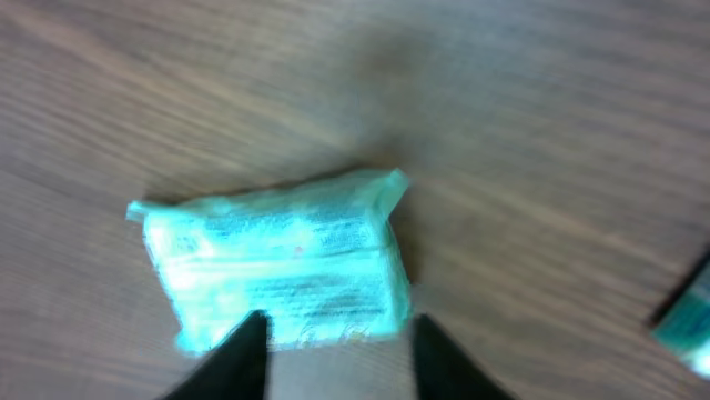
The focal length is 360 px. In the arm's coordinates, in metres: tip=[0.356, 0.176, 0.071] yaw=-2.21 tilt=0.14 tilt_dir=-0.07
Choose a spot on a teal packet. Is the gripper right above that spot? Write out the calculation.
Teal packet: at (286, 251)
Spot straight below the gripper: (360, 253)
Offset right in the picture ≈ -0.029 m
Offset up in the picture ≈ -0.001 m
Picture right, in the arm's axes = (cos(yaw), sin(yaw)) = (cos(-2.21), sin(-2.21)) = (-0.597, -0.803)
Picture up, in the arm's axes = (-sin(yaw), cos(yaw)) = (0.803, -0.597)
Move = offset right × picture right + offset up × picture up = -0.029 × (-0.597, -0.803) + (-0.001) × (0.803, -0.597) = (0.017, 0.024) m
Goal = tip + move = (0.356, 0.176) + (0.017, 0.024) = (0.373, 0.200) m
Distance to move = √(0.017² + 0.024²) = 0.029 m
Lined up (within 0.02 m)? 0.029 ≥ 0.02, so no
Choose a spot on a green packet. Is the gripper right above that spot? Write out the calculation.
Green packet: at (681, 332)
Spot straight below the gripper: (360, 253)
Offset right in the picture ≈ 0.149 m
Offset up in the picture ≈ -0.048 m
Picture right, in the arm's axes = (cos(yaw), sin(yaw)) = (cos(-2.21), sin(-2.21)) = (-0.597, -0.803)
Picture up, in the arm's axes = (-sin(yaw), cos(yaw)) = (0.803, -0.597)
Move = offset right × picture right + offset up × picture up = 0.149 × (-0.597, -0.803) + (-0.048) × (0.803, -0.597) = (-0.127, -0.091) m
Goal = tip + move = (0.356, 0.176) + (-0.127, -0.091) = (0.229, 0.085) m
Distance to move = √((-0.127)² + (-0.091)²) = 0.156 m
Lined up (within 0.02 m)? 0.156 ≥ 0.02, so no
